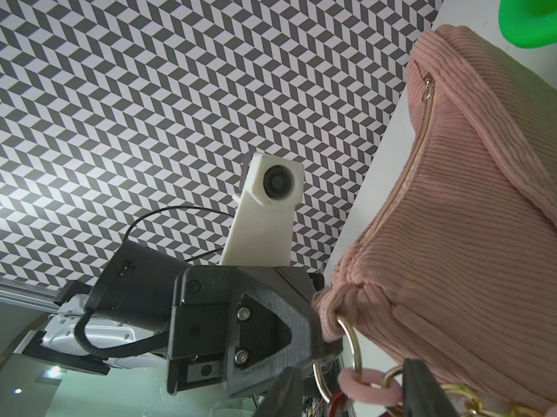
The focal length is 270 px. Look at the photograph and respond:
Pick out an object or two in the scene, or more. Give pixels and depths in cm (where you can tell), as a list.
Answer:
- pink link [369,388]: 7.5 cm
- red clasp [334,409]: 6.8 cm
- gold ring [354,343]

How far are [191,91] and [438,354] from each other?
60.1cm

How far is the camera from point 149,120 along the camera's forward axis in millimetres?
600

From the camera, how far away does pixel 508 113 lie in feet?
0.422

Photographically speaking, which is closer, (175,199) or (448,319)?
(448,319)

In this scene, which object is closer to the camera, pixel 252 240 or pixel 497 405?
pixel 497 405

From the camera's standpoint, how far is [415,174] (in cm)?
13.6

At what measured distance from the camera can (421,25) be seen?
1.698 feet

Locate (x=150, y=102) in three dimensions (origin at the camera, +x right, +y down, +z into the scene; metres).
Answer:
(-0.245, -0.194, 0.588)

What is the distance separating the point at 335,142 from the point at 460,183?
1.605ft

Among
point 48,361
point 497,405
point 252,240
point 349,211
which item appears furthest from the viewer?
point 349,211

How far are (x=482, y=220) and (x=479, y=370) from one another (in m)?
0.065

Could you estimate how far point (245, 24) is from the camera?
536 millimetres

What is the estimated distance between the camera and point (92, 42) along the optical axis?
0.552 meters

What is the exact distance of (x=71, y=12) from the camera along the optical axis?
53.6 centimetres

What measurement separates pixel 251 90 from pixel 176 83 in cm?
14.4

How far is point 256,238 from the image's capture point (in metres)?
0.177

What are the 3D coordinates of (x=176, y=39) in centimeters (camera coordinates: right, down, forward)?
(-18.2, -29.2, 54.7)
